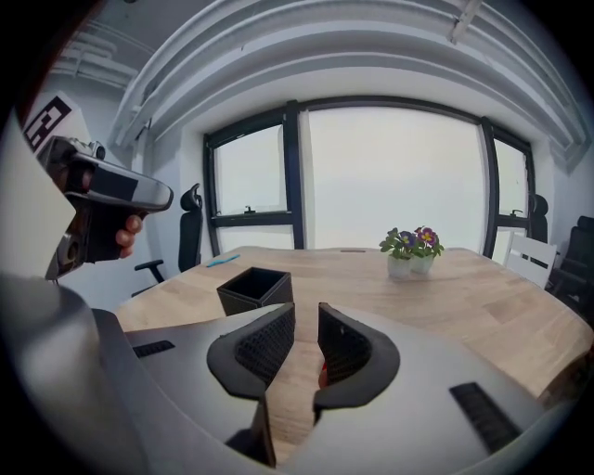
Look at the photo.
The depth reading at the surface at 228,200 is 1210 millimetres.
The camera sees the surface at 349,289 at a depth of 358 millimetres.
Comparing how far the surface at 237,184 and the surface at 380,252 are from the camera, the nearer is the surface at 380,252.
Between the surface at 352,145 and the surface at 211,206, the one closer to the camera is the surface at 352,145.
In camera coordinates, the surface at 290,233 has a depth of 1082 millimetres.
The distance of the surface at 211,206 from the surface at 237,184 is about 355 millimetres.
